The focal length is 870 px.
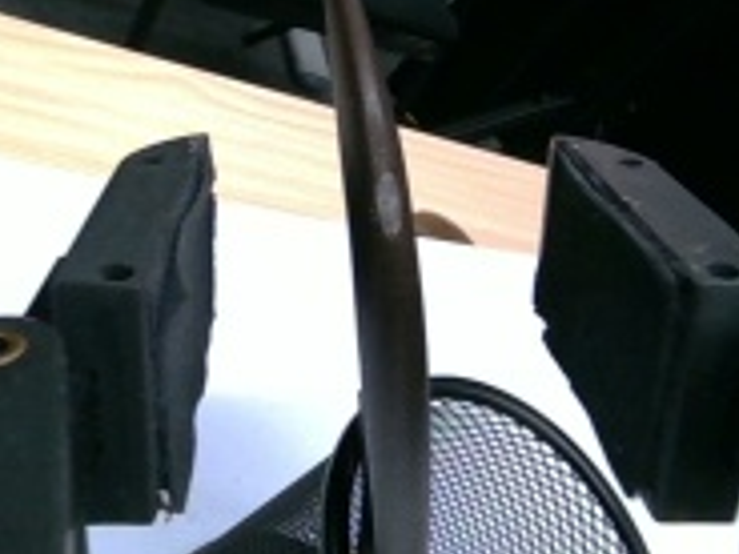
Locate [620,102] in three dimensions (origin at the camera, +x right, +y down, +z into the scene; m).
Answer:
(0.405, -0.285, 1.418)

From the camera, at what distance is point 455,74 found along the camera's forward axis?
152.1 cm

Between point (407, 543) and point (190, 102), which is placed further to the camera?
point (190, 102)

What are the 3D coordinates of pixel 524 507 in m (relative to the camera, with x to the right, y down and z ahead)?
(0.036, 0.054, 0.214)

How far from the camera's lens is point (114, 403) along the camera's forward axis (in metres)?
0.080

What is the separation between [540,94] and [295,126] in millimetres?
1167

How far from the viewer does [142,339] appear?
7.8cm

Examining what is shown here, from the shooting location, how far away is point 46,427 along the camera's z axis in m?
0.062

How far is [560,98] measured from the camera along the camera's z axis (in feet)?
4.826

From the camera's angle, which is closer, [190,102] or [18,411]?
[18,411]

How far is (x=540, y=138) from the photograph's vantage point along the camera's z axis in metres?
1.519

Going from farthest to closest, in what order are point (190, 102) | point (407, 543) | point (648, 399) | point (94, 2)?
point (94, 2), point (190, 102), point (407, 543), point (648, 399)

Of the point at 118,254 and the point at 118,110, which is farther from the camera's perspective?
the point at 118,110

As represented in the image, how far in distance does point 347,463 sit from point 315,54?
147.1 centimetres

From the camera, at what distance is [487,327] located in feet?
1.291

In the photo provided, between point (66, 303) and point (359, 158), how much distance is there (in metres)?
0.029

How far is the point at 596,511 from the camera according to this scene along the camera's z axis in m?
0.211

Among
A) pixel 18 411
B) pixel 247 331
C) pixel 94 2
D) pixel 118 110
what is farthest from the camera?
pixel 94 2

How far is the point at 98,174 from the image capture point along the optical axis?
324 mm

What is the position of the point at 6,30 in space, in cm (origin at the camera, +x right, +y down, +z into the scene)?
(-15.0, -10.2, 34.5)

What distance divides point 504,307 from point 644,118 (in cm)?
113.1

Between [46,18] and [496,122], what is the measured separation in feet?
2.465

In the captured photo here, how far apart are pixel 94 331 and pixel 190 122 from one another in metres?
0.314
